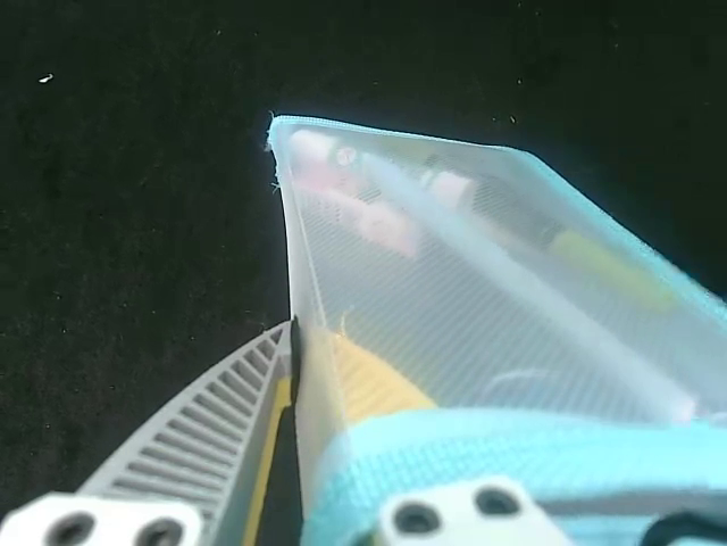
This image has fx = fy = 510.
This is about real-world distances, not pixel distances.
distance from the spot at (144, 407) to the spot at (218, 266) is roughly 8 cm
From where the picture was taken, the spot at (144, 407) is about 26 cm away.
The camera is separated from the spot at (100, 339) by 25 cm.
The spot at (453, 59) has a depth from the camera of 27 cm.
